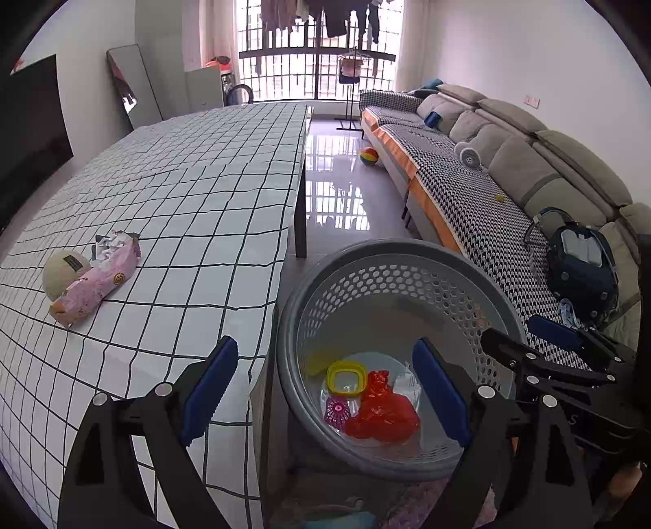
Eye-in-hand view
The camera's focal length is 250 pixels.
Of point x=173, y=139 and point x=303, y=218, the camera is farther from point x=303, y=218.
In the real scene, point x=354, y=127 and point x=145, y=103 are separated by 260cm, point to point.
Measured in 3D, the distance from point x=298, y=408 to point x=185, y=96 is 252cm.
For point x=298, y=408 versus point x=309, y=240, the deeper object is point x=309, y=240.
